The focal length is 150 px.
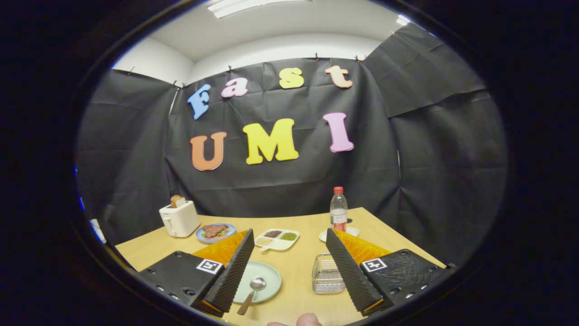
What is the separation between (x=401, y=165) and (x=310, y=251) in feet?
3.073

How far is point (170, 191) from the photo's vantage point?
871 mm

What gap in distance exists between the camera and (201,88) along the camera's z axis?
990mm

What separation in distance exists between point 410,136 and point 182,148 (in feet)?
5.721

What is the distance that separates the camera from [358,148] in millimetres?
946

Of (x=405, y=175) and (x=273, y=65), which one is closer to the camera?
(x=405, y=175)

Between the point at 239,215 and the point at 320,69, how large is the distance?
4.919ft

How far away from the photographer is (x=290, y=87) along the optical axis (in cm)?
98.3

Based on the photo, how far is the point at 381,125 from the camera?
2.981ft

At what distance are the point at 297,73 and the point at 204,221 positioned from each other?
1.425 m

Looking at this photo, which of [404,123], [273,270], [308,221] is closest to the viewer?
[273,270]

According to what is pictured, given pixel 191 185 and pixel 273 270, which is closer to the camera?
pixel 273 270

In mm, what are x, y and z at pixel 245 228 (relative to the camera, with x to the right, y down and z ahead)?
(-234, 352, 625)

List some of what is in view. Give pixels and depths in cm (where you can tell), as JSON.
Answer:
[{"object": "small white saucer", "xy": [350, 232]}, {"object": "white divided dish", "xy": [277, 239], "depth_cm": 49.2}, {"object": "pale green plate", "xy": [266, 274]}, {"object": "wire cutlery holder", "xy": [327, 274]}, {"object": "white toaster", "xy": [179, 219], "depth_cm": 43.9}, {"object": "water bottle", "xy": [339, 210]}]

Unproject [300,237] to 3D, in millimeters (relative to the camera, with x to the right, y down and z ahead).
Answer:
(28, 327, 518)

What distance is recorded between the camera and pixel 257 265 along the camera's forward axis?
300mm

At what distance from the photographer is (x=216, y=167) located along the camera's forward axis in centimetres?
93.8

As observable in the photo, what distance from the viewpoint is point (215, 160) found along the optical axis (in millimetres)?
943
